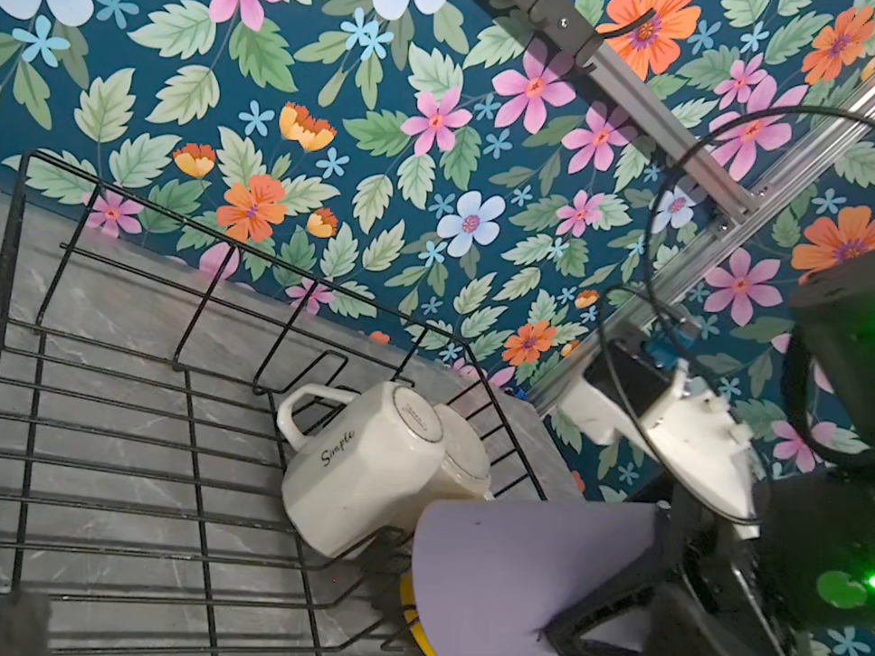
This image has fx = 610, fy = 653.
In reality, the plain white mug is 95 millimetres wide.
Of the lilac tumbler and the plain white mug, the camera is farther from the plain white mug.
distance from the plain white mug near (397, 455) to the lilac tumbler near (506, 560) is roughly 104 millimetres
